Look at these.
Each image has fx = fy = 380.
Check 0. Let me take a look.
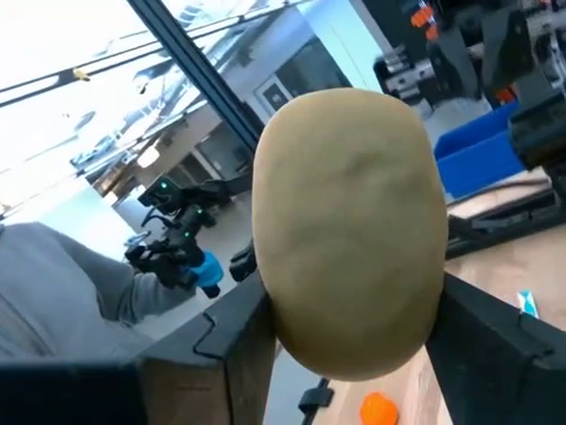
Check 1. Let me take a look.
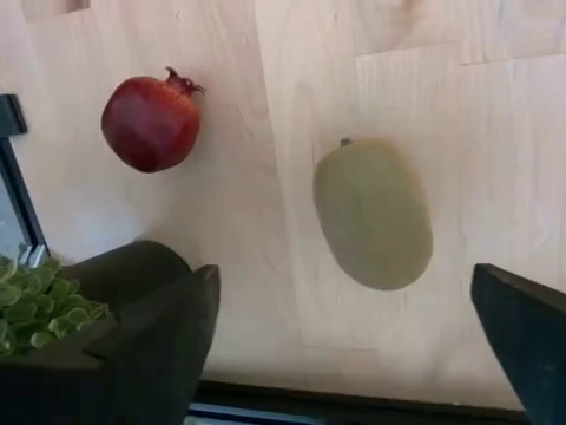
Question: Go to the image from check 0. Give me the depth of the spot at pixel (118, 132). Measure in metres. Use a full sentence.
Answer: Relative to the camera, the spot at pixel (118, 132) sits at a depth of 4.55 m.

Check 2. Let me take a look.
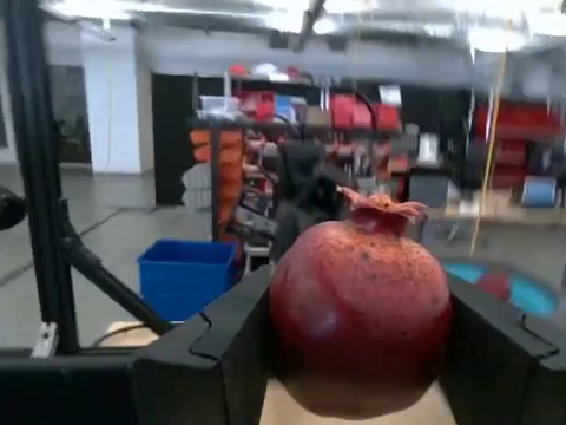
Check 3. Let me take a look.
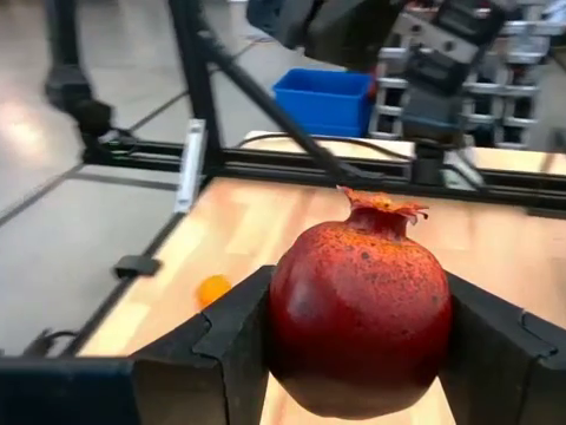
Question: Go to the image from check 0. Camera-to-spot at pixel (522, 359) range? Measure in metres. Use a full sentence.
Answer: The distance from the camera to the spot at pixel (522, 359) is 0.06 m.

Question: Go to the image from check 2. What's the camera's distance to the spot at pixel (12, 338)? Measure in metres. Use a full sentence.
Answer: In camera coordinates, the spot at pixel (12, 338) has a depth of 2.15 m.

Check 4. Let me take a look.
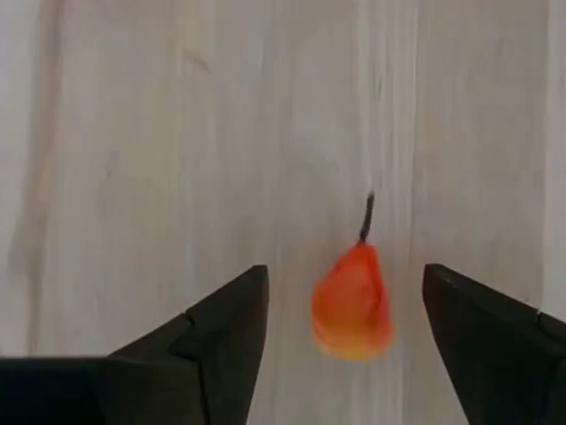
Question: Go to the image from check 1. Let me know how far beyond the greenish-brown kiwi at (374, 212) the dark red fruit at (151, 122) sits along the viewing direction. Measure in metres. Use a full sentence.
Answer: The range offset of the dark red fruit at (151, 122) beyond the greenish-brown kiwi at (374, 212) is 0.03 m.

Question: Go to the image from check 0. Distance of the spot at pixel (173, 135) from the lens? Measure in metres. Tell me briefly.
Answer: The depth of the spot at pixel (173, 135) is 4.93 m.

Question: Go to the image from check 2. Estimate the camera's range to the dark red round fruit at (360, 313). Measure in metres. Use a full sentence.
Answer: The distance between the camera and the dark red round fruit at (360, 313) comes out to 0.07 m.

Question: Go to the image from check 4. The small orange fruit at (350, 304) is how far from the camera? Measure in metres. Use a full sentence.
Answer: The camera is separated from the small orange fruit at (350, 304) by 0.12 m.

